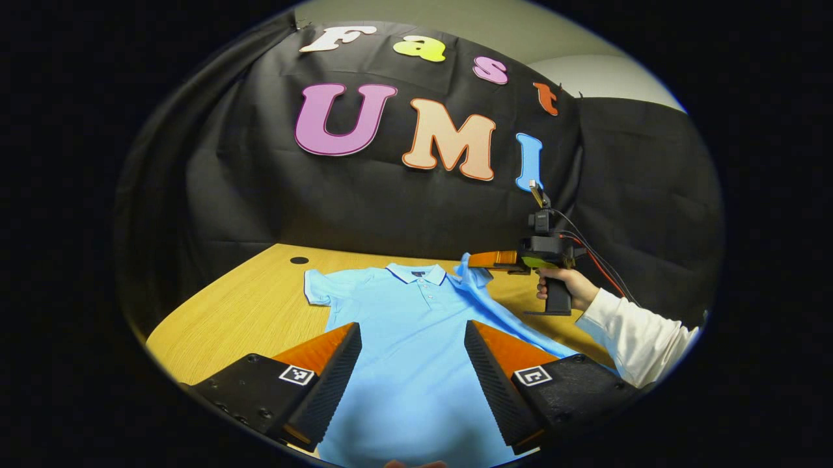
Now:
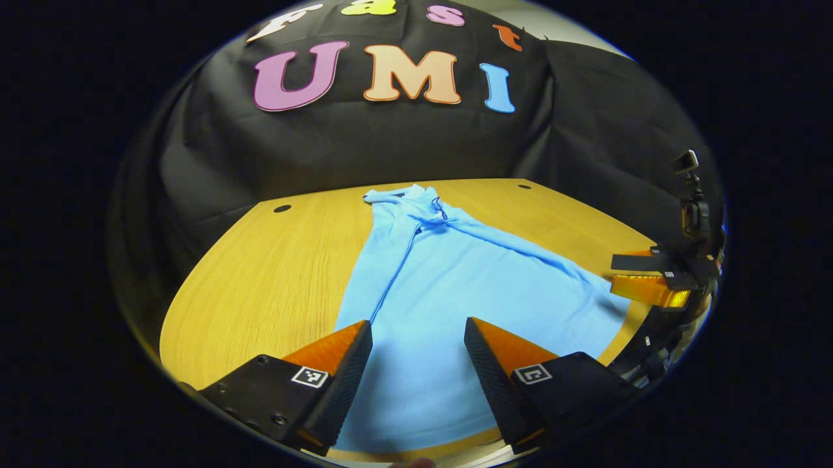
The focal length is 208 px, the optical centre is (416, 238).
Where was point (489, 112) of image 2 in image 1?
[517, 192]
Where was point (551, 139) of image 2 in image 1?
[573, 219]
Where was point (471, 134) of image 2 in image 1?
[498, 213]
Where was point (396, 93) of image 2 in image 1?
[433, 162]
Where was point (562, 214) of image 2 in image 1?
hidden
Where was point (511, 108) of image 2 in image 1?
[540, 187]
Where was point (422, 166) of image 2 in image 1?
[444, 241]
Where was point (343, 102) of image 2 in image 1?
[381, 161]
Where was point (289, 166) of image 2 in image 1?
[314, 216]
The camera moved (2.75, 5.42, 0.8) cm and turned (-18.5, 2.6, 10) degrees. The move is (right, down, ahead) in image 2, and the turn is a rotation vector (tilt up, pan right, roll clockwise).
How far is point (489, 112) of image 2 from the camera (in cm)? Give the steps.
Match in image 1: (517, 192)
Lens distortion: too large to triangulate
Estimated depth ~ 60.2 cm
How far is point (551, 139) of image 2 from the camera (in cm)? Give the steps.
Match in image 1: (573, 219)
Lens distortion: too large to triangulate
Estimated depth ~ 70.4 cm
